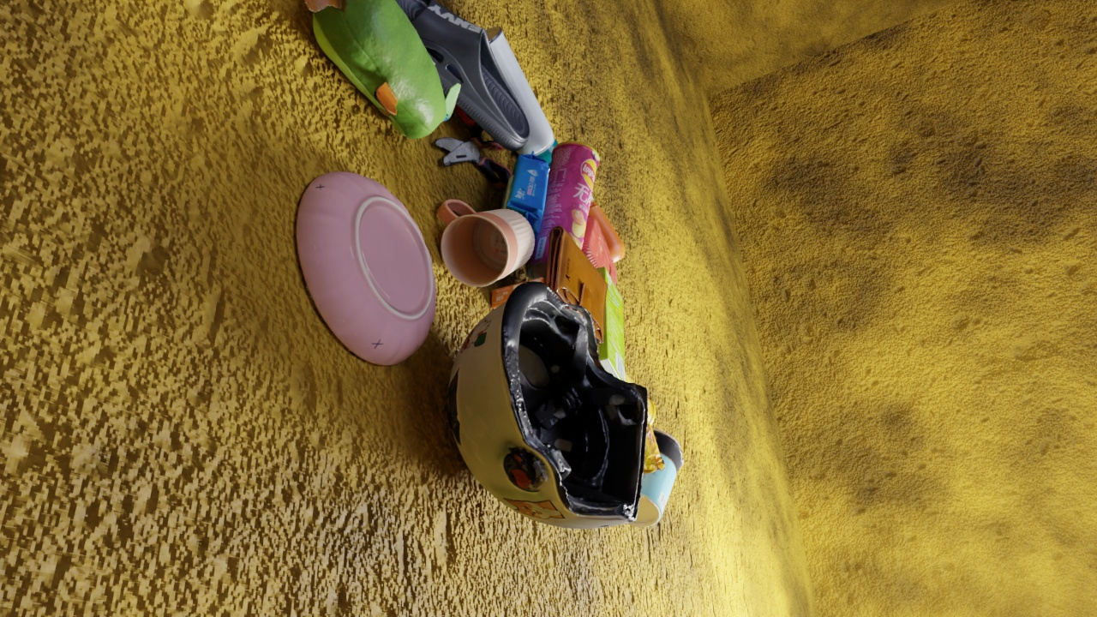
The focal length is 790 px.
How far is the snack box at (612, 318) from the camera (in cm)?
109.7
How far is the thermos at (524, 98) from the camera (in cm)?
116.9
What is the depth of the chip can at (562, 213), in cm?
111.2
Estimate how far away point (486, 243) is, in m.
0.894
